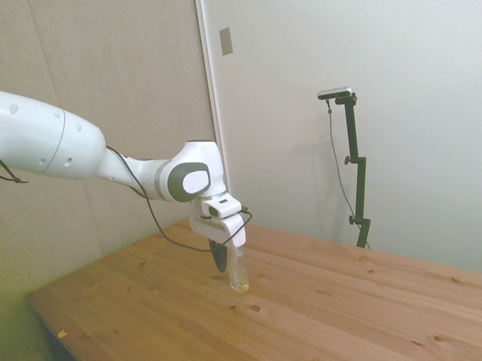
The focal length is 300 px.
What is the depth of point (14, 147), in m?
0.404
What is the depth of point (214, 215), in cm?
68.5
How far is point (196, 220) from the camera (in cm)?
79.1
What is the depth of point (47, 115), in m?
0.429
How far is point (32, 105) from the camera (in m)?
0.421
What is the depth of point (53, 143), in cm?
43.0
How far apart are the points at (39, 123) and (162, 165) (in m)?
0.258
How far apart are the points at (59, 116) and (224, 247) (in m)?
0.471
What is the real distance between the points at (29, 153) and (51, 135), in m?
0.037
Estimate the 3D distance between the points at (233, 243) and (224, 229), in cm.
4.1
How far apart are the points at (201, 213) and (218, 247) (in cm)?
10.5
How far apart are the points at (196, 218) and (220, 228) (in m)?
0.106
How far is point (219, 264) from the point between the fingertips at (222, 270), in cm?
2.8
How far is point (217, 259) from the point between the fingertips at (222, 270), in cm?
3.7
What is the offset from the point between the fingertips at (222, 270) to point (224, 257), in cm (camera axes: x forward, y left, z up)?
-2.0, -0.5, 3.9
